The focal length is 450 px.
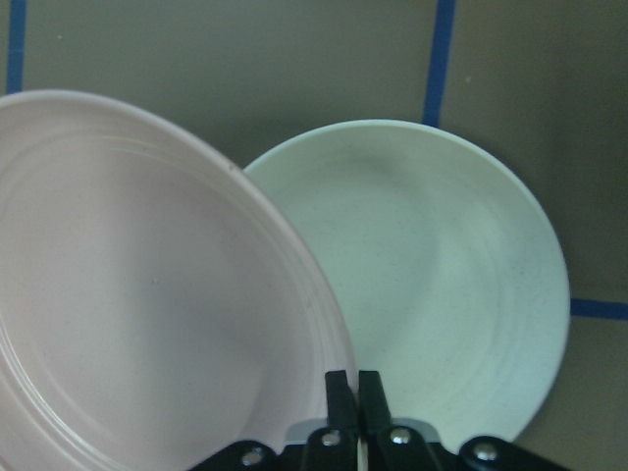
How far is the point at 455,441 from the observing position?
251mm

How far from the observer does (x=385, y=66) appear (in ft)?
0.825

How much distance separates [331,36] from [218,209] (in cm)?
13.9

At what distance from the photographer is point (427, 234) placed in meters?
0.250

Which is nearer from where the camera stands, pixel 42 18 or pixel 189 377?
pixel 189 377

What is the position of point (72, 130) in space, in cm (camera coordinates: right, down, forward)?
(-8.9, -3.9, 16.5)

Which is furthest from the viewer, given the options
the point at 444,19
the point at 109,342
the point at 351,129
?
the point at 444,19

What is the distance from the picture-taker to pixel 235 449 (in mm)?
107

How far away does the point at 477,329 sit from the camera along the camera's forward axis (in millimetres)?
253

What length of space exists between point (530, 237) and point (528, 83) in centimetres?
8.6

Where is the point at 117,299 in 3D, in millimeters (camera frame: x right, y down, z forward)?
(-82, 26, 188)

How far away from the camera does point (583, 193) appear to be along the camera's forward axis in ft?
0.821

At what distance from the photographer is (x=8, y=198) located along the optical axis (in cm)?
18.7

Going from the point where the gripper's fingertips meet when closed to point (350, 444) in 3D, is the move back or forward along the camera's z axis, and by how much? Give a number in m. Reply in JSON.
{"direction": "back", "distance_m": 0.049}

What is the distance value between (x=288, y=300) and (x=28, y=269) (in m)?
0.116

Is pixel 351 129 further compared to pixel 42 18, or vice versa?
pixel 42 18

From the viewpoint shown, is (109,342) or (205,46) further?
(205,46)

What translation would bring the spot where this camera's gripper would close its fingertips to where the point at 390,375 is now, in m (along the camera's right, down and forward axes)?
(0.029, 0.021, 0.098)

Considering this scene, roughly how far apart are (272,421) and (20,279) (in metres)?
0.125

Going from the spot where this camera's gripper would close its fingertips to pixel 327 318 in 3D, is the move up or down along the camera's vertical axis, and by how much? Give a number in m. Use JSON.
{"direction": "up", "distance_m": 0.029}

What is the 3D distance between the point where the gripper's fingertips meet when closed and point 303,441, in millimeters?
42

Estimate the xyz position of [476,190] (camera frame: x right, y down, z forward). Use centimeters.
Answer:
(8.2, -2.4, 23.3)

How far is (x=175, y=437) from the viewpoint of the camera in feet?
0.659

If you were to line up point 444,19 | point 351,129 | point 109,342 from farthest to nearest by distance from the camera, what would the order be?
1. point 444,19
2. point 351,129
3. point 109,342

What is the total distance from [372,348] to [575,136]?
0.161 meters

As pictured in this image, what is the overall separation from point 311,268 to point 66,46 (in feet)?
0.709

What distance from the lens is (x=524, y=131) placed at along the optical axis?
0.819 ft
